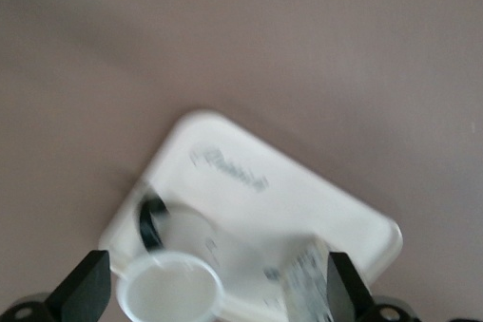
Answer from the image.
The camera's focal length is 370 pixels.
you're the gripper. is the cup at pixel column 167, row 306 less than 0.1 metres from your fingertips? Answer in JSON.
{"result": false}

